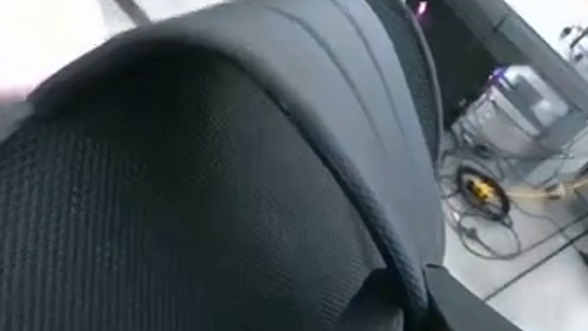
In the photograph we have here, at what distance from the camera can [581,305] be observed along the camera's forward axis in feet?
7.142

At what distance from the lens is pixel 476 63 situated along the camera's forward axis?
218.0cm

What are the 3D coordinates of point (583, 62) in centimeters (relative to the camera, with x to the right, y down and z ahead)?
(126.1, -45.2, 236.2)

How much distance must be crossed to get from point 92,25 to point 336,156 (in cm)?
27.7

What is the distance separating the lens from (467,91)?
2.249m

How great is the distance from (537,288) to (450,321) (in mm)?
2285

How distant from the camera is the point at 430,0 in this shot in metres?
2.248

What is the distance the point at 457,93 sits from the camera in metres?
2.284

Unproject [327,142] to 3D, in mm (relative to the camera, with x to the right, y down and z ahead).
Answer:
(6, -4, 92)

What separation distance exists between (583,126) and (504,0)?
0.629 metres

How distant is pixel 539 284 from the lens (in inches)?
83.93

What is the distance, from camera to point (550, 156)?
2.467 metres

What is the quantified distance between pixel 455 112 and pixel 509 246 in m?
0.595

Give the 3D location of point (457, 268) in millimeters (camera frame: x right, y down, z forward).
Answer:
(588, 372, 1970)

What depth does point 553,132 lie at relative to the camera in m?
2.422

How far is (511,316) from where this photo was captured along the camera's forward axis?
194.1 centimetres
